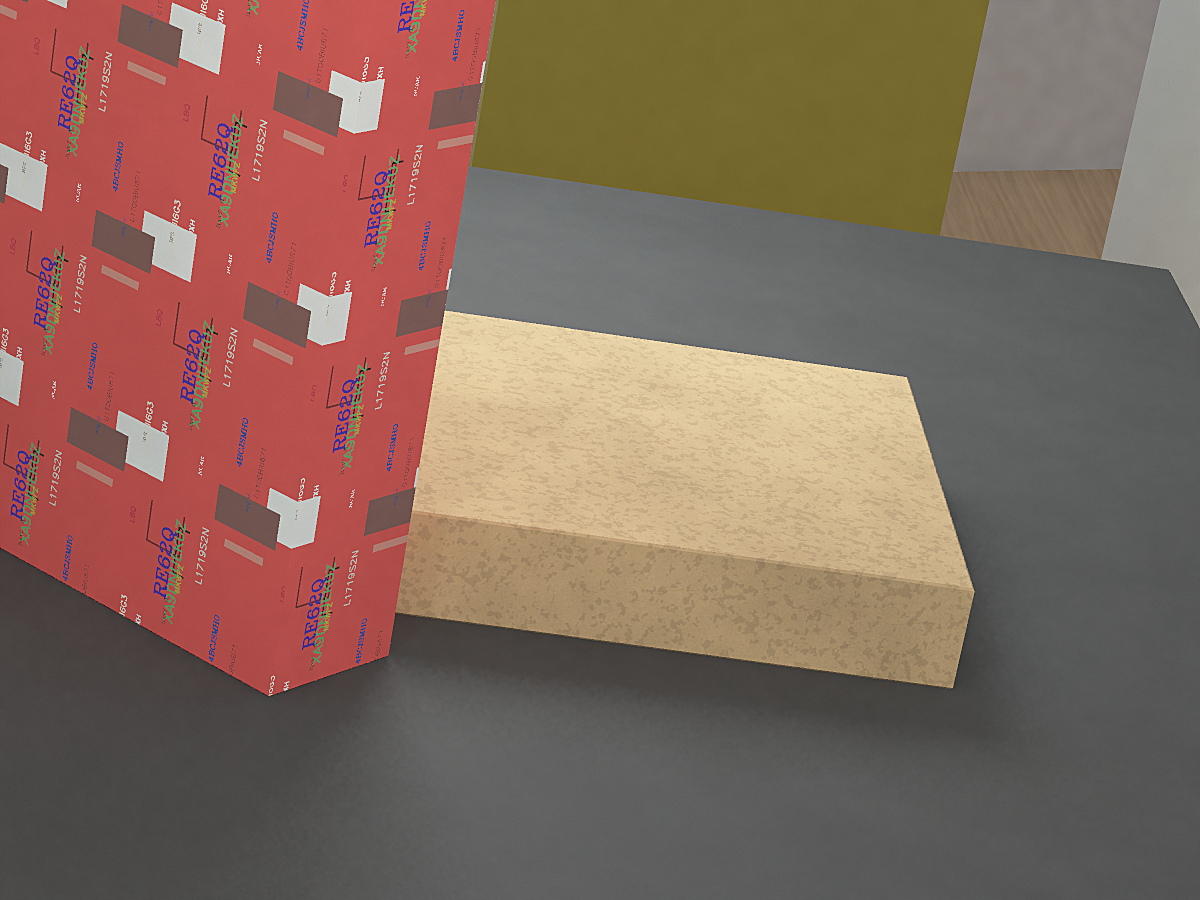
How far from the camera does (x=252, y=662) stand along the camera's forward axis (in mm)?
1190

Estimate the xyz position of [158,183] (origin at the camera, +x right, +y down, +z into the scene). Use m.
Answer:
(-0.134, -0.081, 1.176)

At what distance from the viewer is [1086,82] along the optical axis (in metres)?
4.759

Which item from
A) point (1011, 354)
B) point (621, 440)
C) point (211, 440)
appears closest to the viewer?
point (211, 440)

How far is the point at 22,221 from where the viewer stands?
121.8 centimetres

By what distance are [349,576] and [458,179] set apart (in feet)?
0.424

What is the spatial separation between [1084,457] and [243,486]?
0.438 metres

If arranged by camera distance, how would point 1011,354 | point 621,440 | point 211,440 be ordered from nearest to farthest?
point 211,440 < point 621,440 < point 1011,354

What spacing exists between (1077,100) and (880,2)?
58.92 inches

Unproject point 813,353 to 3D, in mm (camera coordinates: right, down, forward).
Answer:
(86, -39, 1558)

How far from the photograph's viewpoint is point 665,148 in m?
3.351

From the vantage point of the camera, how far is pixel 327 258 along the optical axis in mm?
1137

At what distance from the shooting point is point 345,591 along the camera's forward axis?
3.933ft

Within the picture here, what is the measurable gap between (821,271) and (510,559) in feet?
1.422

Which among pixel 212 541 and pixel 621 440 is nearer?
pixel 212 541

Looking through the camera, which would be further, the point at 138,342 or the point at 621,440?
the point at 621,440

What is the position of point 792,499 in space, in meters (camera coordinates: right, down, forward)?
(0.065, 0.017, 1.311)

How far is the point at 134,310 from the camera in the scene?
1.194 m

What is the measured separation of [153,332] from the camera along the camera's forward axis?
1.190 metres

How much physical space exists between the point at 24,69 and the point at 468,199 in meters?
0.476

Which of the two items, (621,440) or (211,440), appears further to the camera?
(621,440)

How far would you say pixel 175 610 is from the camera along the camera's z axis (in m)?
1.208

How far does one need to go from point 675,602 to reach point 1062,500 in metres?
0.245
